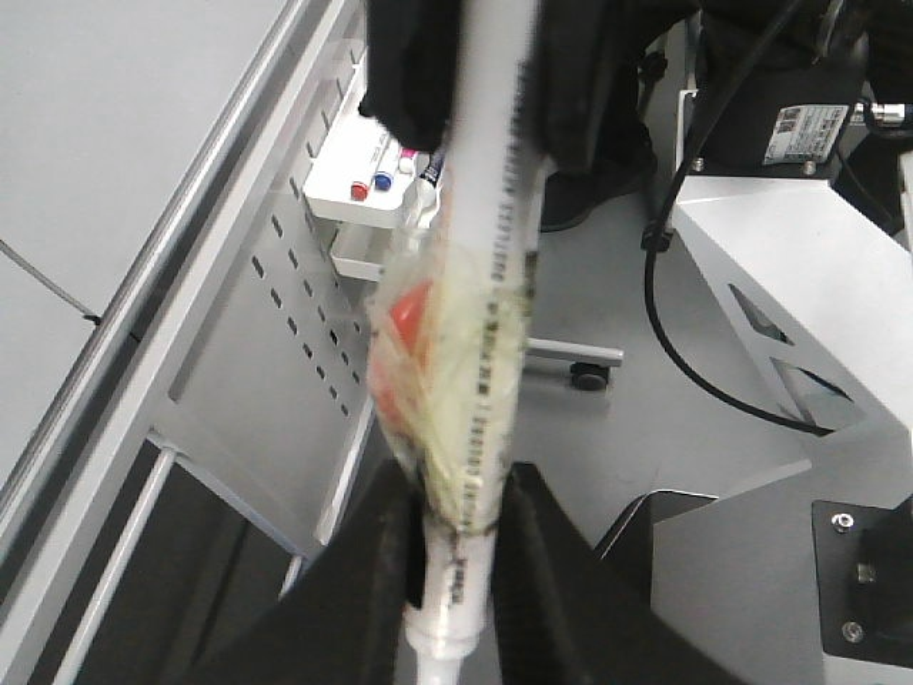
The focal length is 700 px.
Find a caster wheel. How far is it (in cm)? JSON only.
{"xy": [588, 377], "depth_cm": 119.9}
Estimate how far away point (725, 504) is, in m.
0.66
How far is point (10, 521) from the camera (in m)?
0.32
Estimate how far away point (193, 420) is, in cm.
45.7
